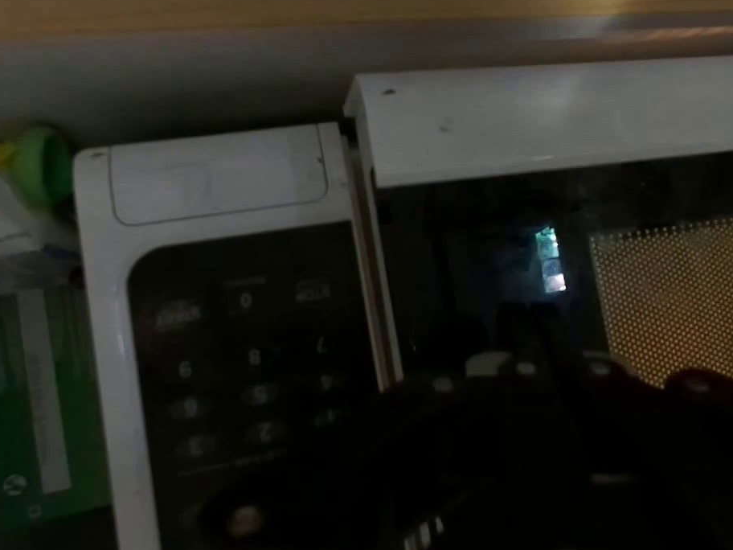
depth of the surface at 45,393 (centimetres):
35.9
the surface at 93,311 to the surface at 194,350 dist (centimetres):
3.5
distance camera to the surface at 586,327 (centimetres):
21.2
